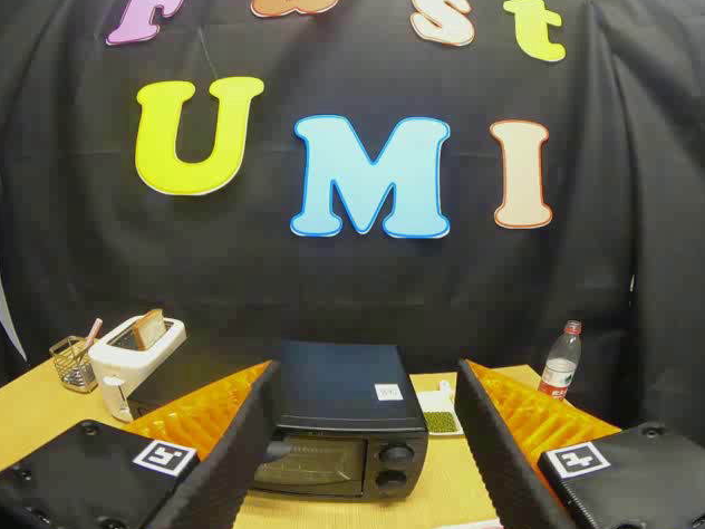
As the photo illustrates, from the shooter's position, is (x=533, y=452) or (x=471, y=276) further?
(x=471, y=276)

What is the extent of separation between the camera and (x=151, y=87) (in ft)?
2.190

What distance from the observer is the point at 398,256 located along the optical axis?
78.5 cm

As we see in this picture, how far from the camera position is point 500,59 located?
0.718 m

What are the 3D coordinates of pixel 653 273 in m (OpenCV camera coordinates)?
(0.717, 0.059, 0.641)

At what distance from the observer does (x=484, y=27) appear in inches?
27.40

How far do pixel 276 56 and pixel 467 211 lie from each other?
0.615 meters

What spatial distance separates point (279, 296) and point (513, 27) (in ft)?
3.332

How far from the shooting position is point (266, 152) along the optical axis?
0.723 meters

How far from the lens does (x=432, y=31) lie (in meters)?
0.691

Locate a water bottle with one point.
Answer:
(560, 361)

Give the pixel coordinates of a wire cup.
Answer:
(74, 364)

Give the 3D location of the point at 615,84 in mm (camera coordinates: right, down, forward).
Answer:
(723, -544, 664)

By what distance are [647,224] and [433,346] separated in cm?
64.3

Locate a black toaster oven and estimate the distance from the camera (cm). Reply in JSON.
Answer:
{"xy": [343, 419], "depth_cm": 35.6}

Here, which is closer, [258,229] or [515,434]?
[515,434]

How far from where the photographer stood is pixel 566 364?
0.537m

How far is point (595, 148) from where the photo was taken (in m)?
0.708

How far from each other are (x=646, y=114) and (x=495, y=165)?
0.494 m

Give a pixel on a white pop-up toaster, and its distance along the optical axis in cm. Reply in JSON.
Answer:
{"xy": [127, 355], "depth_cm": 45.7}
